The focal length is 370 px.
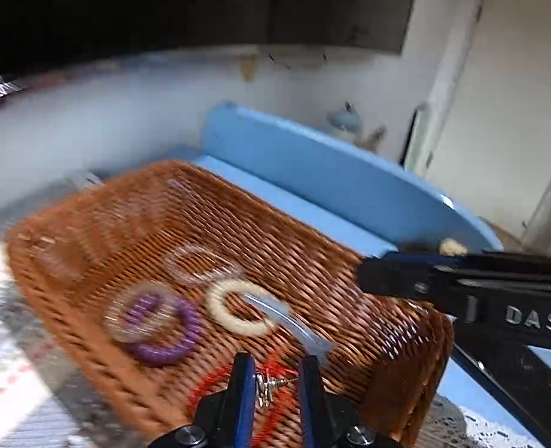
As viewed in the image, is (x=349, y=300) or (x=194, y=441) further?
(x=349, y=300)

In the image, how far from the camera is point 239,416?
83mm

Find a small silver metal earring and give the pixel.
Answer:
(264, 387)

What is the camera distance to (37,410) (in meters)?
0.179

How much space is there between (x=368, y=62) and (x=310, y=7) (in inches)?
22.43

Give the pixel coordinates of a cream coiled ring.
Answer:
(236, 308)

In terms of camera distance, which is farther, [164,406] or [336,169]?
[336,169]

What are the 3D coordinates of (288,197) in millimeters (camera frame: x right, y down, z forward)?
(16, -31, 438)

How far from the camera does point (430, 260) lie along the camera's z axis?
17.3 centimetres

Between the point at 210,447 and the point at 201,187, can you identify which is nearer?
the point at 210,447

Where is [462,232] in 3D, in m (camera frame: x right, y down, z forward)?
(0.194, 0.004, 0.347)

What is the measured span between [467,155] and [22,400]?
245.4 centimetres

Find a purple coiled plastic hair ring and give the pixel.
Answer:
(163, 329)

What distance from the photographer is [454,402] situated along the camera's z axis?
23.8cm

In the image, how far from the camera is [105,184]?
280mm

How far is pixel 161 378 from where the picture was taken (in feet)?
0.677

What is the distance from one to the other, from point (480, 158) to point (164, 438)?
2451 millimetres

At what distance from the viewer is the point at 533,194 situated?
6.350ft

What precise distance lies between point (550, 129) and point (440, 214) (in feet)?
6.849

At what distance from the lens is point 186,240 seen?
12.62 inches
